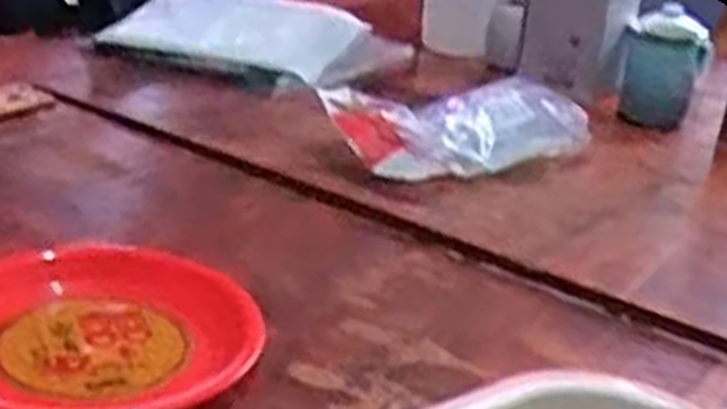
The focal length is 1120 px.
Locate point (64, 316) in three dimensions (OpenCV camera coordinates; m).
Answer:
(-0.238, 0.089, 0.875)

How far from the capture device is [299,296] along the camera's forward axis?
97.5 centimetres

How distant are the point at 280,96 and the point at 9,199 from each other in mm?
414

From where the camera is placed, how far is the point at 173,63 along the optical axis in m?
1.56

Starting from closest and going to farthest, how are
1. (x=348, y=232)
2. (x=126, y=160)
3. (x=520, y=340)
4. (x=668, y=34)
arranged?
(x=520, y=340) → (x=348, y=232) → (x=126, y=160) → (x=668, y=34)

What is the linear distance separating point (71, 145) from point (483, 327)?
0.55 metres

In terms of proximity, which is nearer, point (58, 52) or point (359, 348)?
point (359, 348)

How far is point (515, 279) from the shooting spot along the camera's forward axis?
1031 millimetres

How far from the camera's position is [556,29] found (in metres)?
1.47

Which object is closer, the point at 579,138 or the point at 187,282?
the point at 187,282

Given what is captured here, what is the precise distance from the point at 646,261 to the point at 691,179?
0.23 meters

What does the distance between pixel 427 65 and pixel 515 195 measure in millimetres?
521

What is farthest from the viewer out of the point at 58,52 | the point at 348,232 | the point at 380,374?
the point at 58,52

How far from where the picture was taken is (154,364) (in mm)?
840

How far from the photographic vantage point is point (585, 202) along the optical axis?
118.6 centimetres

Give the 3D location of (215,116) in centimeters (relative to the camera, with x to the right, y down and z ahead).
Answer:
(-20.0, -11.9, 151.5)

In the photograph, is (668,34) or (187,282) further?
(668,34)

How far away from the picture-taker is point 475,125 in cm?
122.7

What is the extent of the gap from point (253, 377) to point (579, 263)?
38.0 centimetres

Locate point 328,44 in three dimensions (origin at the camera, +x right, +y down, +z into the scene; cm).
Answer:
(-4.9, -22.0, 155.9)

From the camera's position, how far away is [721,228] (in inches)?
49.32

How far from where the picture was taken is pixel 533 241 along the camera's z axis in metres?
1.10

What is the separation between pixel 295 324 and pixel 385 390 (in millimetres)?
133
